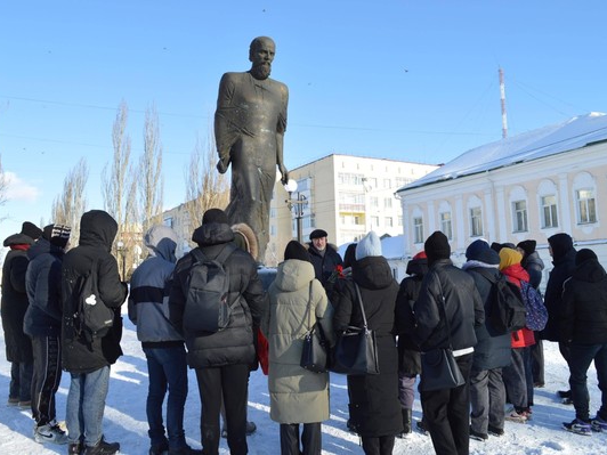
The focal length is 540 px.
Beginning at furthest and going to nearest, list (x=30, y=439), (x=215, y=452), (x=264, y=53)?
(x=264, y=53) → (x=30, y=439) → (x=215, y=452)

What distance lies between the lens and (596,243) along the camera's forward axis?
21308 millimetres

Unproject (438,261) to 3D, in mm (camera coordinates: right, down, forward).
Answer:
(931, 236, 3735)

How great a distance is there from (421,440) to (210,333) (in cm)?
211

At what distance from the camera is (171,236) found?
13.6 feet

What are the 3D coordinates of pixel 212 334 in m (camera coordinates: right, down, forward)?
(-0.56, 0.66, 3.31)

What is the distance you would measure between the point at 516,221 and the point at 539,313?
21.3 meters

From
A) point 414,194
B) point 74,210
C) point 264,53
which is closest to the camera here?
point 264,53

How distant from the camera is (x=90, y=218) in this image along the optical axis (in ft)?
12.8

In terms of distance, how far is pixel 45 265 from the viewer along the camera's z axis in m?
4.24

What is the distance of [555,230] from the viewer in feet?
75.6

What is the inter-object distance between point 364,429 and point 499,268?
2.18 m

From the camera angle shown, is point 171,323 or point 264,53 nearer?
point 171,323

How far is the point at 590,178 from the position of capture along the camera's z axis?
21446 mm

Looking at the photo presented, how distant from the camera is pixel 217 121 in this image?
276 inches

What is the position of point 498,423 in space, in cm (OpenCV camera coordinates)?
(160, 161, 446)

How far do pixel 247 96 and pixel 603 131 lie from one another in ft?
64.9

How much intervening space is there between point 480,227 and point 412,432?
75.8 feet

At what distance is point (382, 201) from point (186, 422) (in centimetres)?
5004

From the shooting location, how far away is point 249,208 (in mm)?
6841

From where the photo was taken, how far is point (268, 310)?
141 inches

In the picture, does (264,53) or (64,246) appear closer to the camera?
(64,246)
